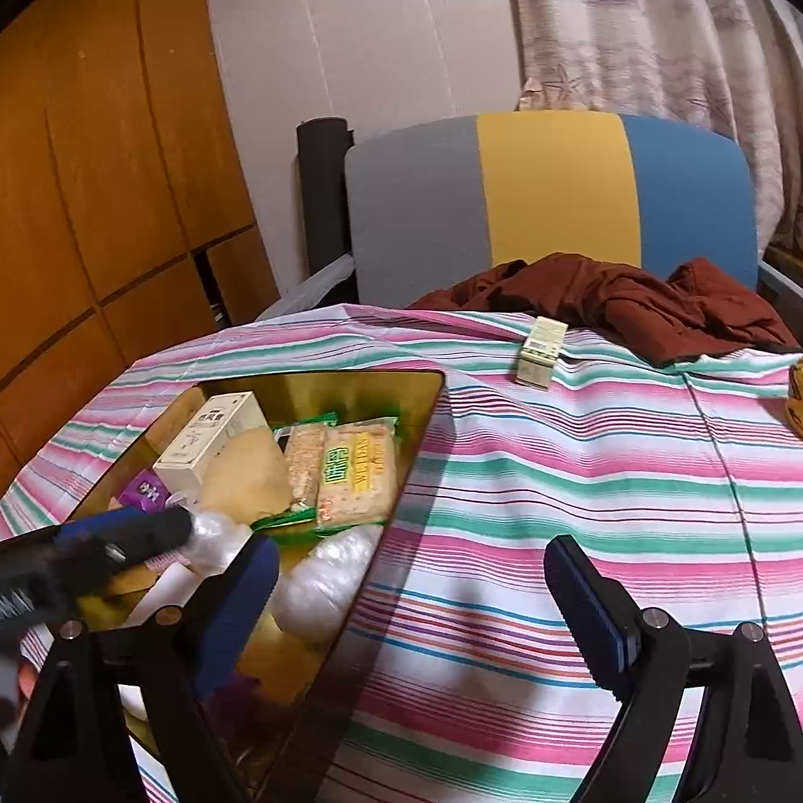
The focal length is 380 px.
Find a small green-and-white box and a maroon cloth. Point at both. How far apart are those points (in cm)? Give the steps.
Small green-and-white box: pixel (542, 352), depth: about 29.4 cm
Maroon cloth: pixel (629, 296), depth: about 31.5 cm
Difference across the image: about 12.9 cm
Depth difference = 31.5 - 29.4 = 2.1 cm
Straight-line distance = sqrt(difference across the image^2 + depth difference^2) = sqrt(12.9^2 + 2.1^2) = 13.1 cm
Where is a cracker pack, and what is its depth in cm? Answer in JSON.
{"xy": [354, 475], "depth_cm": 23.8}
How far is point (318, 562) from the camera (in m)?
0.174
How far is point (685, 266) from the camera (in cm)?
50.6
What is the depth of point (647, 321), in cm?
30.1
